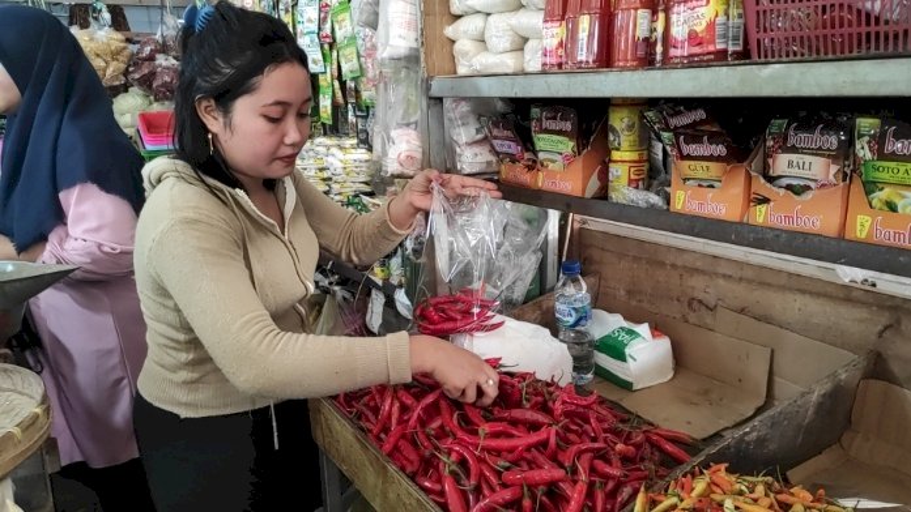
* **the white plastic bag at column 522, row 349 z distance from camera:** 1.3 m
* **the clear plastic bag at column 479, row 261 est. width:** 0.2 m
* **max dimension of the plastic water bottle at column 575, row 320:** 0.2 m
